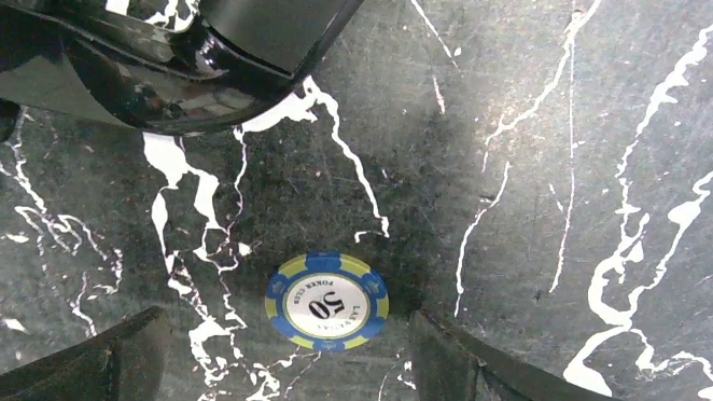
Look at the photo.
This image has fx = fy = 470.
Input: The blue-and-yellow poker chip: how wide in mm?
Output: About 39 mm
